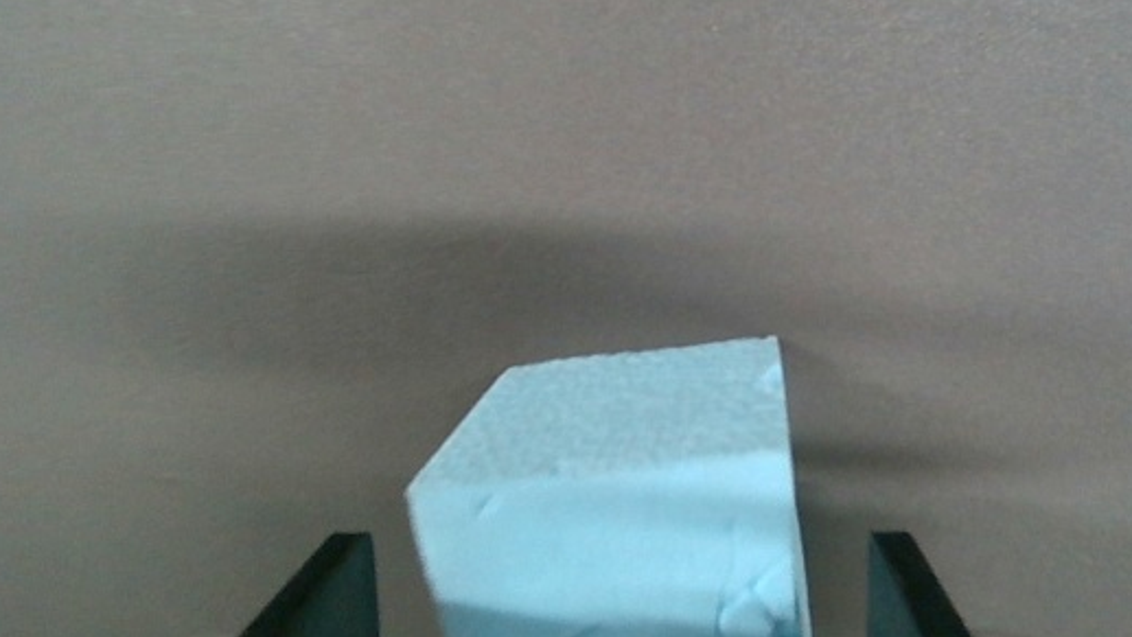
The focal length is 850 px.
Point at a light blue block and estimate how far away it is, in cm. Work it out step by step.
Pixel: (603, 517)
Endpoints: (437, 600), (802, 559)
Span in the image = √((802 − 437)² + (600 − 559)²) = 367 px
Physical span ≈ 5.5 cm
Distance = focal length × physical span ÷ span in the image = 850 × 5.5 ÷ 367 = 12.7 cm
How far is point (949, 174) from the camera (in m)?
0.169
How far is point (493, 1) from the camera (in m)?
0.169
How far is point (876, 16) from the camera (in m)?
0.164
